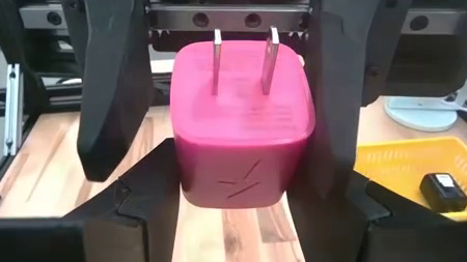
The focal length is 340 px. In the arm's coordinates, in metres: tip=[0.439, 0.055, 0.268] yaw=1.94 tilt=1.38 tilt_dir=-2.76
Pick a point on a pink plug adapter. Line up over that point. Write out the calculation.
Pink plug adapter: at (242, 102)
Going straight down, the gripper lands at: (234, 151)
Offset right in the image ≈ 0.000 m
Offset up in the image ≈ -0.016 m (measured parallel to the ground, though from here the point appears above the landing spot)
Image right, in the arm's axes = (cos(yaw), sin(yaw)) = (cos(1.94), sin(1.94)) = (-0.361, 0.933)
Image up, in the arm's axes = (-sin(yaw), cos(yaw)) = (-0.933, -0.361)
Move = offset right × image right + offset up × image up = 0.000 × (-0.361, 0.933) + (-0.016) × (-0.933, -0.361) = (0.015, 0.006) m
Target = tip + move = (0.439, 0.055) + (0.015, 0.006) = (0.454, 0.061) m
Length of the move = √(0.015² + 0.006²) = 0.016 m
Lined up before moving (within 0.02 m)? 0.016 < 0.02, so yes
